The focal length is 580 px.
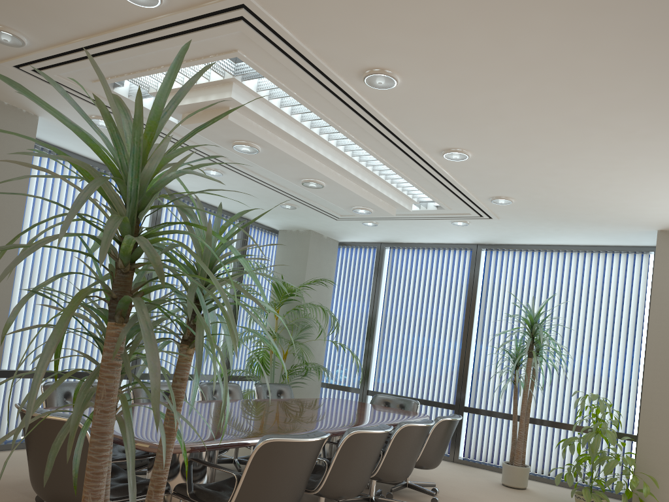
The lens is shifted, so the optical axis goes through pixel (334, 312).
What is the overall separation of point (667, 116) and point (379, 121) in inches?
71.7

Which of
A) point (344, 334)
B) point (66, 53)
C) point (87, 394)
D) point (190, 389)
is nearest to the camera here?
point (87, 394)

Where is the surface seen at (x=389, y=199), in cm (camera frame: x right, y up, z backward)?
(55, 115, -585)

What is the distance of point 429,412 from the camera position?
8.25m

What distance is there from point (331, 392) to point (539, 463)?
129 inches

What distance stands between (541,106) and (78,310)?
199 inches

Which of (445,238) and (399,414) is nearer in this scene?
(399,414)

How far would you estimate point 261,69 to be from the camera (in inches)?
139

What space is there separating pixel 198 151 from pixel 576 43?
3.51 meters

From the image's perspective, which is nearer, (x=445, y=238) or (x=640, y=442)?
(x=640, y=442)

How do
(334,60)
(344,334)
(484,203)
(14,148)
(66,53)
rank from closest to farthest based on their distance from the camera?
(334,60) → (66,53) → (14,148) → (484,203) → (344,334)

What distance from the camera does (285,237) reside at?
8762mm

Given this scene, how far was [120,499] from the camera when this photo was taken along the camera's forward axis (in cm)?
331

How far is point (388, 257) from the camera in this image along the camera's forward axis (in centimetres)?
894

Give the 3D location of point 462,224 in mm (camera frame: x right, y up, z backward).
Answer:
(1523, 1046, -6869)

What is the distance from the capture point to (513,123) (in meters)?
3.88

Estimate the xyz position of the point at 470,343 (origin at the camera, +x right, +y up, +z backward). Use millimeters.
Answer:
(1873, -430, -7959)

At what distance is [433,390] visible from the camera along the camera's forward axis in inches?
328

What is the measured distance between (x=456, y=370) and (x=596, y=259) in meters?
2.34

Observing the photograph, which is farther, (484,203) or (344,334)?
(344,334)

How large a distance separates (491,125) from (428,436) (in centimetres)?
286

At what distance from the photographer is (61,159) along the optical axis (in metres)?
1.34

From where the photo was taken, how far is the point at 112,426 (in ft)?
4.39
